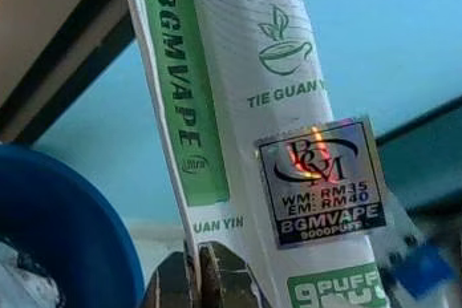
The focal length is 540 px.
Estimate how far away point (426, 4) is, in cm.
46.1
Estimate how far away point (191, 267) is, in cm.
11.2
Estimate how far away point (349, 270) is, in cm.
11.6
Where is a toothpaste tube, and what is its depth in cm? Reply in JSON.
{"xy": [276, 181], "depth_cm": 12.2}
